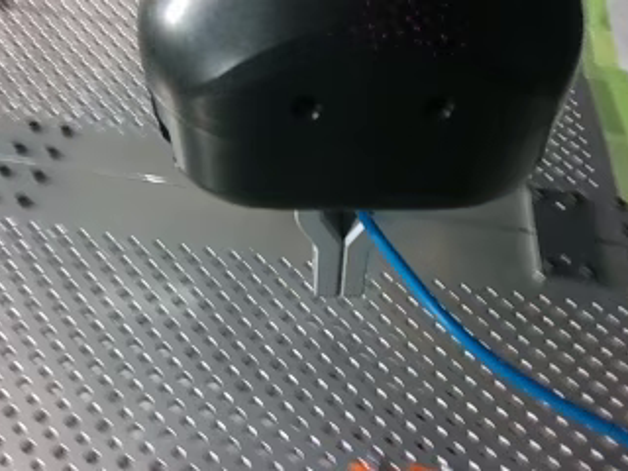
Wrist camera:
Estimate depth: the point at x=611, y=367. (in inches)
16.7 inches
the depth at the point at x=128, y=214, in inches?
18.9 inches
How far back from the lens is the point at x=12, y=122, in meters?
0.542 meters
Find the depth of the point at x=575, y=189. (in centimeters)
54.4 centimeters
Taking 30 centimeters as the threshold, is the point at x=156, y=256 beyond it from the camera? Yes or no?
yes
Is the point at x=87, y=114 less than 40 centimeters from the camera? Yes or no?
no
